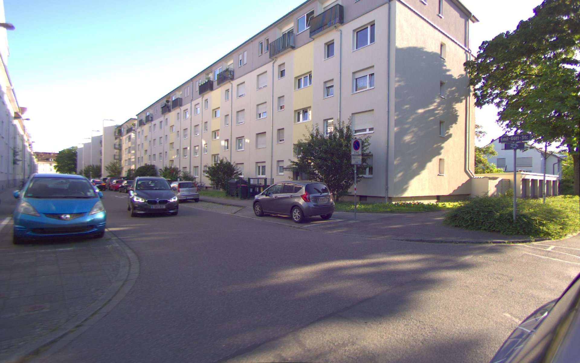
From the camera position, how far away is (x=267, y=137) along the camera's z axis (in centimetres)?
2790

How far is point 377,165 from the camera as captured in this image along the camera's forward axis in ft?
61.5

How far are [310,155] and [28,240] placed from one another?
1269 cm

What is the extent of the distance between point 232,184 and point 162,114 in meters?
35.5

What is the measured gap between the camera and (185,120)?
44.1 metres

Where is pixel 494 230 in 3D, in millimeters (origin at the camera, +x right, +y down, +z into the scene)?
(6608, 1607, 9514)

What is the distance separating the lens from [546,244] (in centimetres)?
756

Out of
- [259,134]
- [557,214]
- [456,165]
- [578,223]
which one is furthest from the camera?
[259,134]

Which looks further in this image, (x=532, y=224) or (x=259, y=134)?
(x=259, y=134)

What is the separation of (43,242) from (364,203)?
47.4 ft

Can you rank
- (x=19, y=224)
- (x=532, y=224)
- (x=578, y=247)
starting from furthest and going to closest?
(x=532, y=224) → (x=578, y=247) → (x=19, y=224)

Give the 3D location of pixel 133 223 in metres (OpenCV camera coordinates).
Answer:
(-5.09, 1.46, 10.01)

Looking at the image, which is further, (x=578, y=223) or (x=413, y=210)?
(x=413, y=210)

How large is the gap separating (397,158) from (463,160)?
9906mm

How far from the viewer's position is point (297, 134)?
2459 centimetres

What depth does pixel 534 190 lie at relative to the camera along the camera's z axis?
29.2 metres

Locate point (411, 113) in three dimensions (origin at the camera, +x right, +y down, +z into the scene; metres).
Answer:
(7.89, -3.90, 18.91)

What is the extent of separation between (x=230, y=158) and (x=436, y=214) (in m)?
23.9

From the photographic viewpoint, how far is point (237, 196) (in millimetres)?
22434

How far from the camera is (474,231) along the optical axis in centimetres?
915

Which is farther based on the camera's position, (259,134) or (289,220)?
(259,134)

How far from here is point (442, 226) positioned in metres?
9.99

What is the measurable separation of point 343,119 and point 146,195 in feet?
45.5
